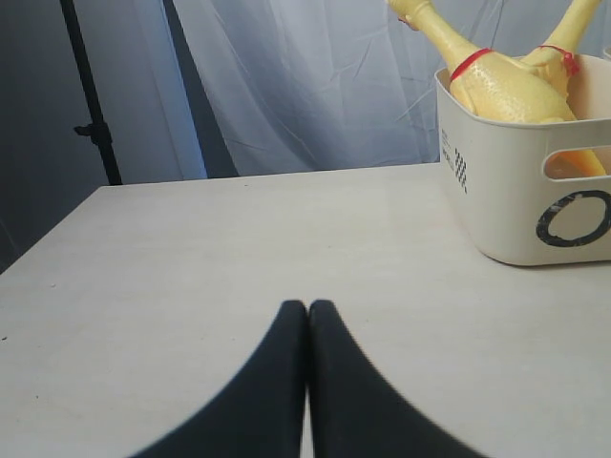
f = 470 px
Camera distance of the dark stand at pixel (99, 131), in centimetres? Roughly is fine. The camera is 81 cm from the dark stand at pixel (99, 131).
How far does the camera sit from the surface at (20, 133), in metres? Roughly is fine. It's 1.13 m away.
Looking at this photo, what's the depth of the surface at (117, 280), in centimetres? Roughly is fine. That's 51 cm.
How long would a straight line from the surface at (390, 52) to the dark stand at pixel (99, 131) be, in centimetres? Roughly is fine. Estimated: 50 cm.
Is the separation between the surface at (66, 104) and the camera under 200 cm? yes
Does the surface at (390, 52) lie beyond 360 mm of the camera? yes
